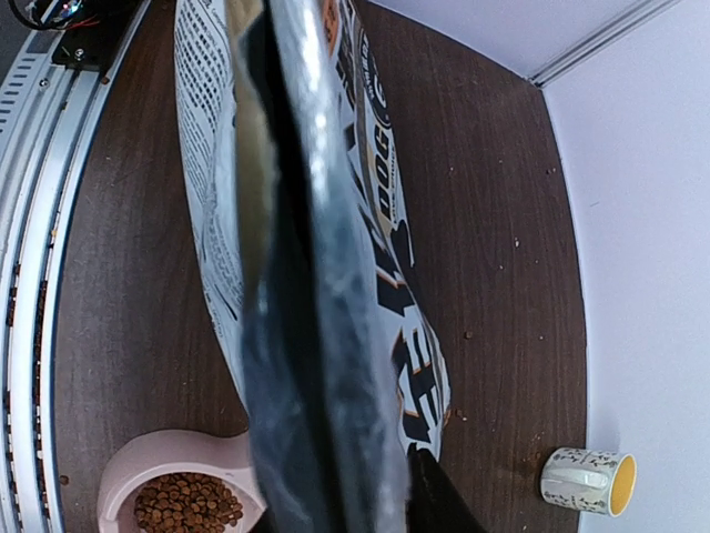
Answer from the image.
(1) which way in the cam pic up or down so the jaws face the pink double bowl @ (156,454)
Solution: down
(2) What distance separates the pink double bowl @ (156,454) from the camera in inches?
Solution: 8.7
(3) Check whether the pink double bowl @ (156,454) lies right of the TCP. Answer yes or no.
Solution: No
